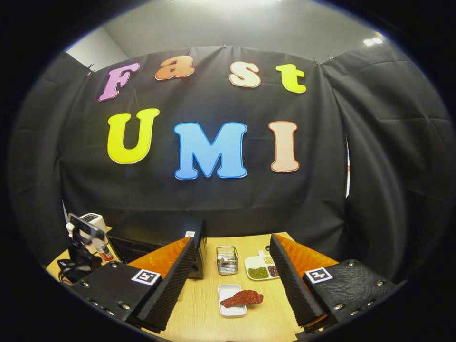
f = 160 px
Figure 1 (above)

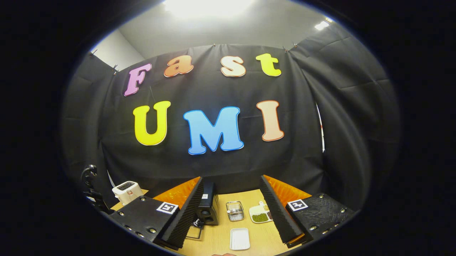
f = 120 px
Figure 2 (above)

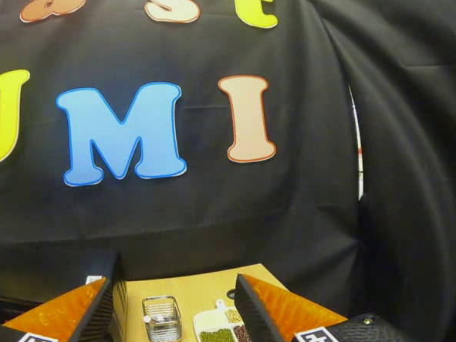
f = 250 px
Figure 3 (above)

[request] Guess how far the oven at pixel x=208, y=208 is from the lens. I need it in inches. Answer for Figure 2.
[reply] 12.8 inches
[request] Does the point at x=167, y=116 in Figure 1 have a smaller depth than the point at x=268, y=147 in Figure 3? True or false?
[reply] true
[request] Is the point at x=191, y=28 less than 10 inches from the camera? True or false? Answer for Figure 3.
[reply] false
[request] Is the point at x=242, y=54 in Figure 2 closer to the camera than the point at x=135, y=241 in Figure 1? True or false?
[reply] false
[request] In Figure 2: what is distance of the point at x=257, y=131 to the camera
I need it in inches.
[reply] 28.5 inches
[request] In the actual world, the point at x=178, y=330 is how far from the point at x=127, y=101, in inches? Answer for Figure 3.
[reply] 26.1 inches
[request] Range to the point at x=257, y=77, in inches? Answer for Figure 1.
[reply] 28.6 inches
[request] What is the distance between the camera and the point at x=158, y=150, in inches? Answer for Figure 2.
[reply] 24.9 inches
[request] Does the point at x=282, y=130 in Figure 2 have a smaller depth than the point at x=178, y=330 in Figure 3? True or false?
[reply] false
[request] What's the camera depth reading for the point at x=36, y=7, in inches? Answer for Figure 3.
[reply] 17.6 inches
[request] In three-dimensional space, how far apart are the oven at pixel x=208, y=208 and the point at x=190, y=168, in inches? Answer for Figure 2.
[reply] 14.7 inches
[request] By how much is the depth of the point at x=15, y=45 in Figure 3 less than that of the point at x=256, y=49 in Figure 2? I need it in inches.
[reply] 13.5 inches
